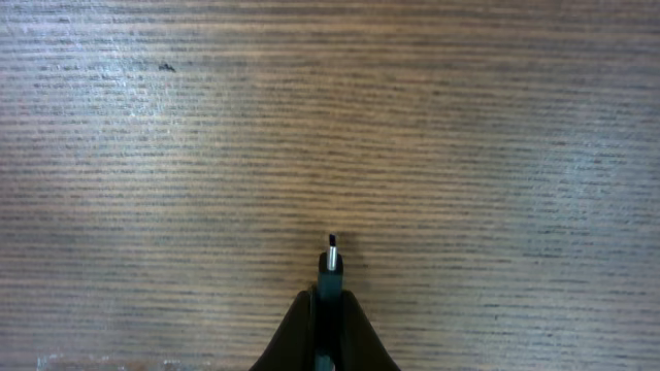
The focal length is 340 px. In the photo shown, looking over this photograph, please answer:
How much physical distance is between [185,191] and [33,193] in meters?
0.043

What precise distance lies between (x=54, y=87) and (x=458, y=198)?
112mm

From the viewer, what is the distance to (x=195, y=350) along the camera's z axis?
0.103 metres

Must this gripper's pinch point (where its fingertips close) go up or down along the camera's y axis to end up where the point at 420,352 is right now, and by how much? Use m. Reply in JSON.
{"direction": "down", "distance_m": 0.018}

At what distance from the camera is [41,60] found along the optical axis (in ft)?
0.279

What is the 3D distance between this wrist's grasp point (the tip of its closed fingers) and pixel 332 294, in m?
0.009

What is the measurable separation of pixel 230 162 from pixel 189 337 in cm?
5.7

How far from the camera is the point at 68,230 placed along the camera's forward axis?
0.311 ft

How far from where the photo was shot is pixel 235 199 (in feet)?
0.305

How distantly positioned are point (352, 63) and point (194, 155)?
48 mm

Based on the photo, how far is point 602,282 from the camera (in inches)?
3.87

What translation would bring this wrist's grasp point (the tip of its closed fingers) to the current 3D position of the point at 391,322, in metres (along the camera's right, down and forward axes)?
(0.020, 0.007, 0.006)

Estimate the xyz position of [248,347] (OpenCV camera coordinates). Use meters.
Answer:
(-0.024, 0.051, 0.103)

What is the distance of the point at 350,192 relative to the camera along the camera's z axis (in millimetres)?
92

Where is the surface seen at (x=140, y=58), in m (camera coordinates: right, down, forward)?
(-0.048, -0.032, 0.085)

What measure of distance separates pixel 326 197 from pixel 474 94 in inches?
1.88

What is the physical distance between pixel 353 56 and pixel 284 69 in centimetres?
1.8

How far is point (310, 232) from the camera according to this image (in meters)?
0.095

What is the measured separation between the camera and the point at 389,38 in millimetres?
84

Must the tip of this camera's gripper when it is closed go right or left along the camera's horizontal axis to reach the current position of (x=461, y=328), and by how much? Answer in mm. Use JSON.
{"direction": "right", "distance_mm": 41}

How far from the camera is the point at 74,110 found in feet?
0.288

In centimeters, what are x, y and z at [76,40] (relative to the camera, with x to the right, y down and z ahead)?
(-6.4, -3.7, 8.4)
